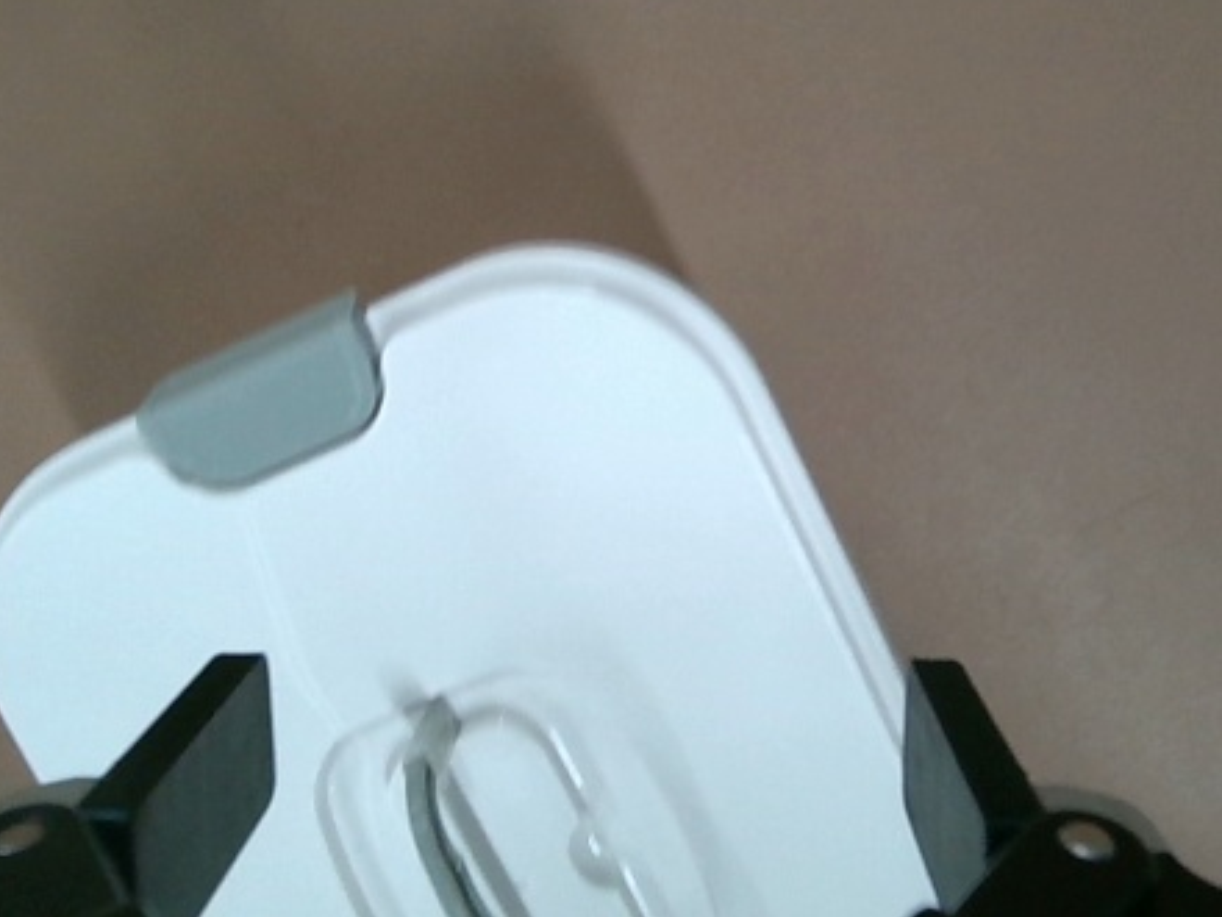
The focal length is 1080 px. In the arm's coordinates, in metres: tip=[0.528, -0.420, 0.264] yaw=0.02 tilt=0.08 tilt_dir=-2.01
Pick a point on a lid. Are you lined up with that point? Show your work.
Lid: pixel (540, 468)
Going straight down, the gripper lands at: (632, 481)
Gap right in the image ≈ -0.024 m
Gap up in the image ≈ 0.003 m
Image right, in the arm's axes = (cos(yaw), sin(yaw)) = (cos(0.02), sin(0.02)) = (1.000, 0.020)
Image up, in the arm's axes = (-sin(yaw), cos(yaw)) = (-0.020, 1.000)
Move = gap right * image right + gap up * image up = -0.024 * (1.000, 0.020) + 0.003 * (-0.020, 1.000) = (-0.024, 0.003) m
Goal = tip + move = (0.528, -0.420) + (-0.024, 0.003) = (0.504, -0.417) m
Length of the move = sqrt((-0.024)^2 + 0.003^2) = 0.024 m
Lined up (within 0.02 m)? 0.024 >= 0.02, so no
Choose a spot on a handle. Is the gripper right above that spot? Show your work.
Handle: pixel (442, 837)
Going straight down, the gripper lands at: (632, 481)
Gap right in the image ≈ -0.054 m
Gap up in the image ≈ -0.103 m
Image right, in the arm's axes = (cos(yaw), sin(yaw)) = (cos(0.02), sin(0.02)) = (1.000, 0.020)
Image up, in the arm's axes = (-sin(yaw), cos(yaw)) = (-0.020, 1.000)
Move = gap right * image right + gap up * image up = -0.054 * (1.000, 0.020) + (-0.103) * (-0.020, 1.000) = (-0.052, -0.104) m
Goal = tip + move = (0.528, -0.420) + (-0.052, -0.104) = (0.476, -0.524) m
Length of the move = sqrt((-0.052)^2 + (-0.104)^2) = 0.116 m
Lined up (within 0.02 m)? 0.116 >= 0.02, so no
